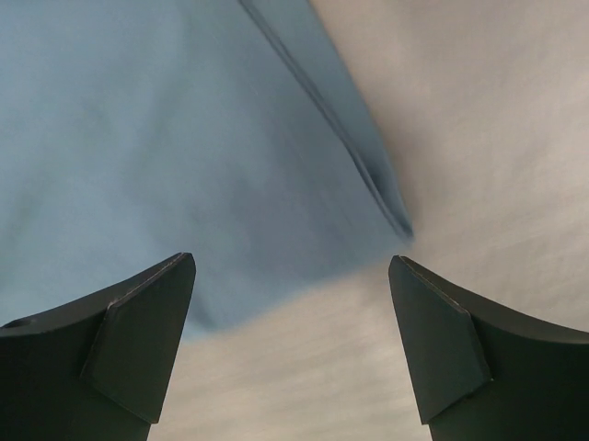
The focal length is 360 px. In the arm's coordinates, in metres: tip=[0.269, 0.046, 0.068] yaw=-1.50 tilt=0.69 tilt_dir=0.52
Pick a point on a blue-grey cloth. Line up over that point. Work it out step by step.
Blue-grey cloth: at (203, 128)
Where the gripper would land: (326, 225)
Gap right in the picture ~ -0.074 m
Gap up in the picture ~ 0.053 m
Picture right, in the arm's axes = (cos(yaw), sin(yaw)) = (cos(-1.50), sin(-1.50)) = (0.071, -0.997)
Picture up, in the arm's axes = (-sin(yaw), cos(yaw)) = (0.997, 0.071)
Move = gap right * picture right + gap up * picture up = -0.074 * (0.071, -0.997) + 0.053 * (0.997, 0.071) = (0.048, 0.078) m
New position = tip + move = (0.269, 0.046) + (0.048, 0.078) = (0.317, 0.124) m
Distance to move = sqrt(0.048**2 + 0.078**2) = 0.092 m
Lined up before the move (within 0.02 m)? 0.092 >= 0.02, so no
